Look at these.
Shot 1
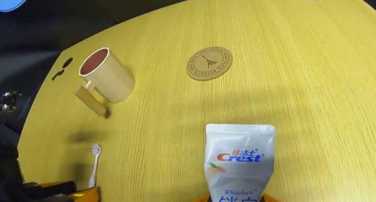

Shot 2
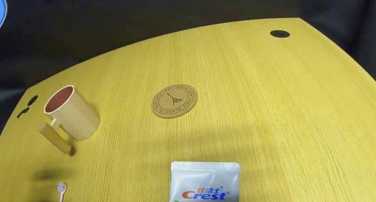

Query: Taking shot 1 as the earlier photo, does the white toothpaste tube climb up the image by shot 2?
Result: no
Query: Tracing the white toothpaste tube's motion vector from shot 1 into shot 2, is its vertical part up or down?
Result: down
